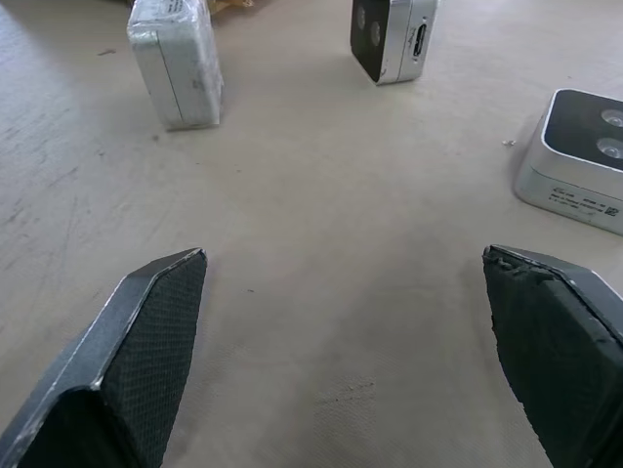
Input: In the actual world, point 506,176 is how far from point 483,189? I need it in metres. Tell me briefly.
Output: From point 506,176 to point 483,189 it is 0.013 m.
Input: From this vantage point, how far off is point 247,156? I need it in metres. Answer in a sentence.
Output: The distance from the camera to point 247,156 comes out to 0.148 m.
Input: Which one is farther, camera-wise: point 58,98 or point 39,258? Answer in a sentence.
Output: In terms of distance to the camera, between point 58,98 and point 39,258 the larger belongs to point 58,98.
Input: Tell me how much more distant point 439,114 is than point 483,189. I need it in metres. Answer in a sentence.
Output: The difference in camera distance, point 439,114 minus point 483,189, is 0.031 m.
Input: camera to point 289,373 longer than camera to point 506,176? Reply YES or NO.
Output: NO
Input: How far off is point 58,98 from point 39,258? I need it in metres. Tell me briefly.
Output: The distance of point 39,258 from point 58,98 is about 0.101 m.
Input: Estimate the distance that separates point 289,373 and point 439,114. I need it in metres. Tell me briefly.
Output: The distance of point 289,373 from point 439,114 is about 0.127 m.
